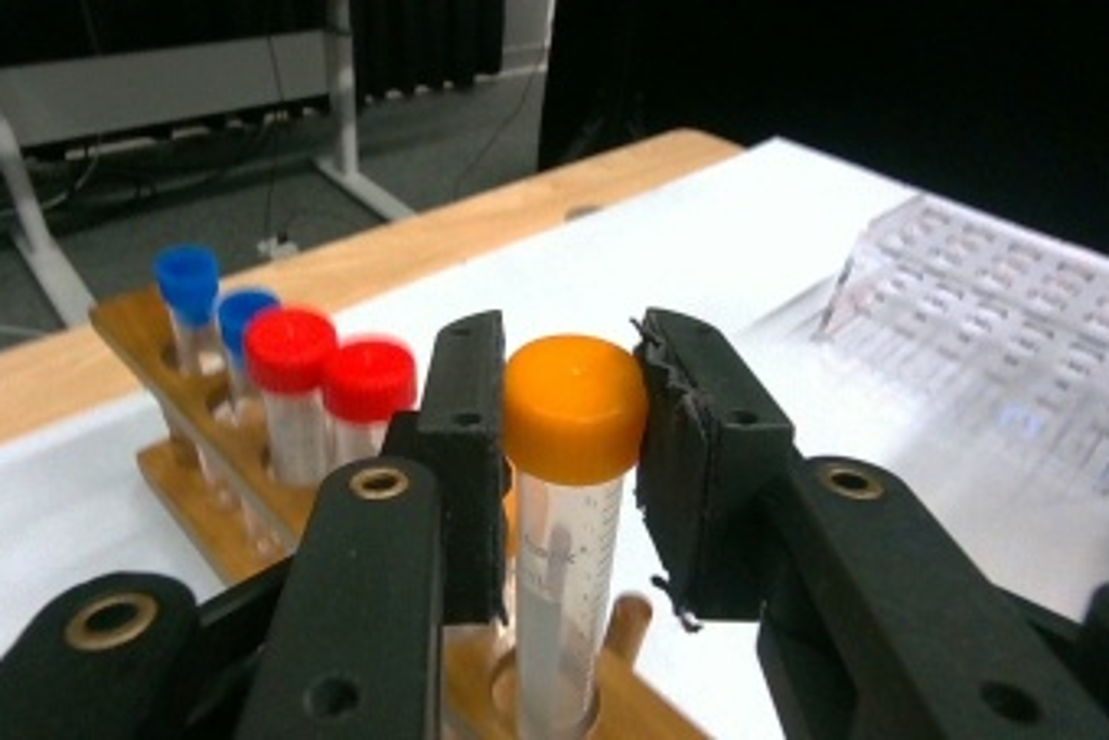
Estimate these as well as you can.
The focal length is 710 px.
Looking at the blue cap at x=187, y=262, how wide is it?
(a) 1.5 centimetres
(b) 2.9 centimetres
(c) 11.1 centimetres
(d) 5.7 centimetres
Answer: (a)
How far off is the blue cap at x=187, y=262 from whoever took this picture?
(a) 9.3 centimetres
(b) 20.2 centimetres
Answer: (b)
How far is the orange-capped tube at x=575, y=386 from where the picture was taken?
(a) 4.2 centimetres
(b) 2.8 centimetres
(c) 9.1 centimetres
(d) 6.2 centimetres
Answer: (c)
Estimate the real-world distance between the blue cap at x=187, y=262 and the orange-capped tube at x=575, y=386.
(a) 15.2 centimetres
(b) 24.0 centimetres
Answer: (a)
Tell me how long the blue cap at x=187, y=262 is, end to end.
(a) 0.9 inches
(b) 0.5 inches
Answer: (a)
